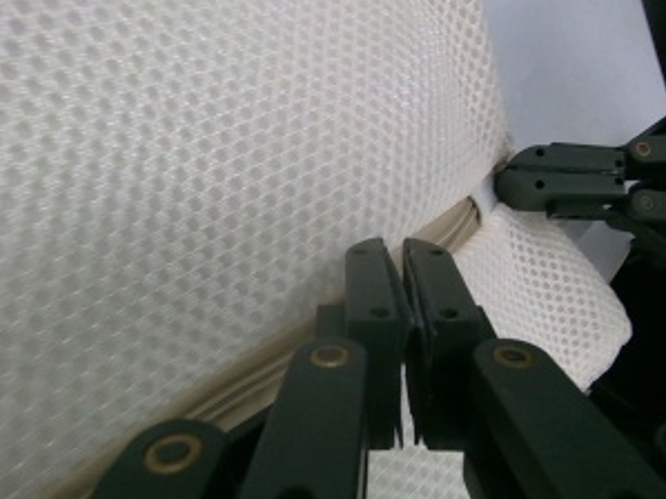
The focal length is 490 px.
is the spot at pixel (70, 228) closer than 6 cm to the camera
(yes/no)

no

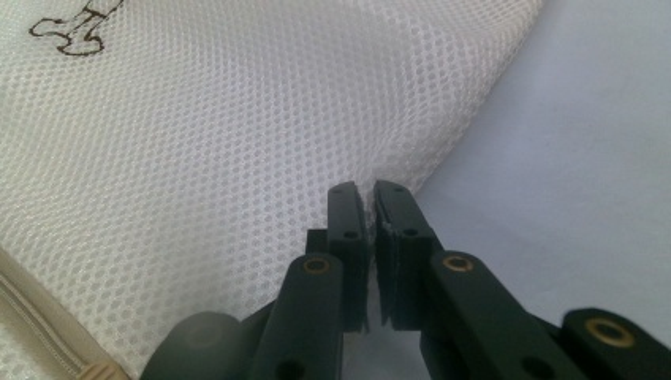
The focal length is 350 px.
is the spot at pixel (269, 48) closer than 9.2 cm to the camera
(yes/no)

no

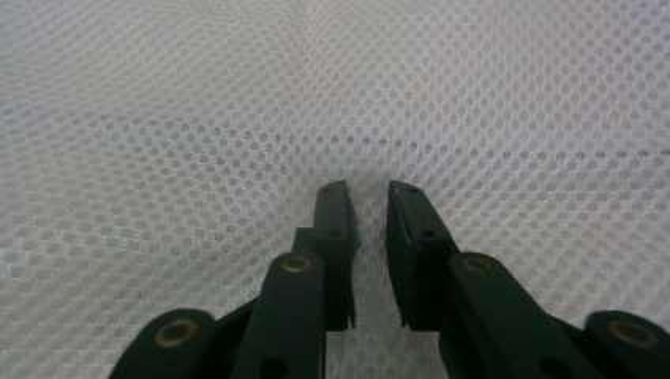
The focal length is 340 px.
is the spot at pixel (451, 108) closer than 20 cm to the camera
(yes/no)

yes

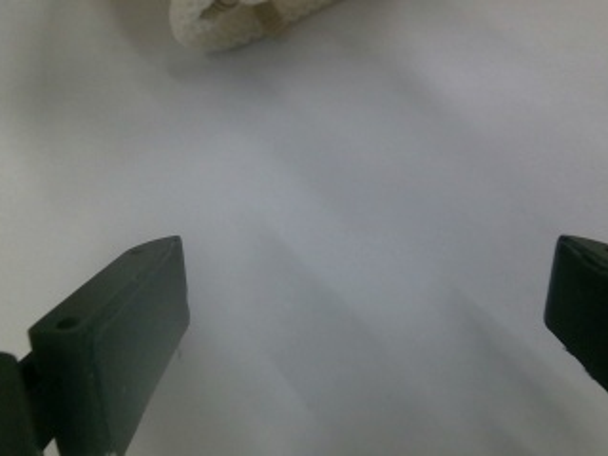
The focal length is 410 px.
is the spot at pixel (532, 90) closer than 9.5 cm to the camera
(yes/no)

no

